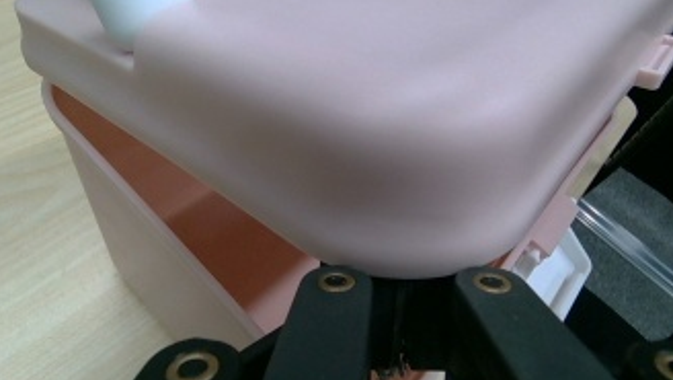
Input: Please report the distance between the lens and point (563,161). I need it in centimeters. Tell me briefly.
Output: The range from the camera to point (563,161) is 9.1 centimeters.
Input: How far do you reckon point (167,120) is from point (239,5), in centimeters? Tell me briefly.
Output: The direct distance between point (167,120) and point (239,5) works out to 2.9 centimeters.
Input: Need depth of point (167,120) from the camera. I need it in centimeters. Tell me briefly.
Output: From the lens, point (167,120) is about 9.3 centimeters away.
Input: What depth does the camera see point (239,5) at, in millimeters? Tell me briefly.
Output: Point (239,5) appears at a camera distance of 94 millimeters.
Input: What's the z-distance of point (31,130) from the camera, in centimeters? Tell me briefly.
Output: The range from the camera to point (31,130) is 27.7 centimeters.
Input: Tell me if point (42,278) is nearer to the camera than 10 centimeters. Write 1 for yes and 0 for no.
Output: 0
